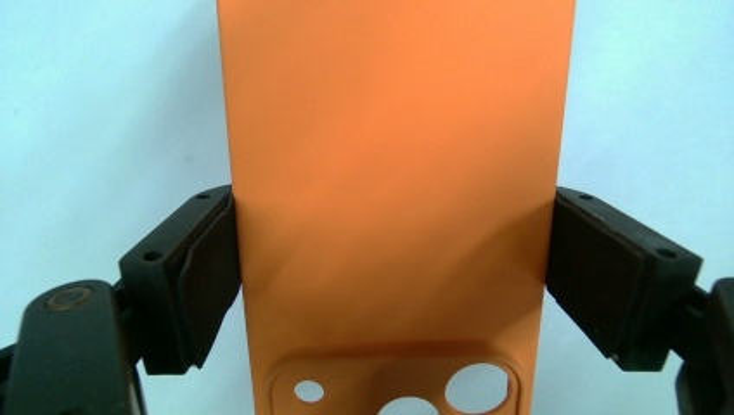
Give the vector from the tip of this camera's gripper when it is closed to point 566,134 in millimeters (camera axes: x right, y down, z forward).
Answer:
(71, -32, 39)

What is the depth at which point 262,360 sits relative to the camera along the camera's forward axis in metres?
0.09

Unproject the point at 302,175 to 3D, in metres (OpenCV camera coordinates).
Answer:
(-0.014, -0.007, 0.078)

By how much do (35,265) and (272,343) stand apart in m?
0.13

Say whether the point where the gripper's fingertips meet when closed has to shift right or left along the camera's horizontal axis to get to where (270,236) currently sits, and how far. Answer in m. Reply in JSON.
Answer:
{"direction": "left", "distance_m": 0.031}

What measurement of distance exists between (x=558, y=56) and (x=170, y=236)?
84 mm

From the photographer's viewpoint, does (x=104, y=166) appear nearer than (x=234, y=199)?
No

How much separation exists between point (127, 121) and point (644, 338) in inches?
6.76

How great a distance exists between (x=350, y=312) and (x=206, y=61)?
11.3 cm

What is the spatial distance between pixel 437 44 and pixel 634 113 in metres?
0.12

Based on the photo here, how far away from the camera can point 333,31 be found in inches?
2.81

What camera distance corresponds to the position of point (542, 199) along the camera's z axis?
0.08 meters

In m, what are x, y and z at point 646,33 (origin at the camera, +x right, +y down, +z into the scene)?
(0.111, -0.069, 0.148)

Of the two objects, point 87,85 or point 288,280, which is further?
point 87,85

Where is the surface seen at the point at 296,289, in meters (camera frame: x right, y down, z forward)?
(-0.016, 0.018, 0.084)

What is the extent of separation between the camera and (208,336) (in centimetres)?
7.6

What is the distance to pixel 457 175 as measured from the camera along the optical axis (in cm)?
8.0

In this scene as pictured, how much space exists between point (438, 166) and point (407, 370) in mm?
50

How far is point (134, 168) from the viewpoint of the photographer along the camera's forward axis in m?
0.15

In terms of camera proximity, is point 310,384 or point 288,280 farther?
point 310,384

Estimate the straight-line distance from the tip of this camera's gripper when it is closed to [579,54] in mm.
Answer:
103

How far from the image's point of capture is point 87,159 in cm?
14.5

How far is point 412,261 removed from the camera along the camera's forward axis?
8.4cm

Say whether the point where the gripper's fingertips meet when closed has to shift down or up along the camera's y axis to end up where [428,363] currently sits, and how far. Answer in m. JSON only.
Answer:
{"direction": "down", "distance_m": 0.036}

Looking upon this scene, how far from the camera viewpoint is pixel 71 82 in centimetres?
14.1
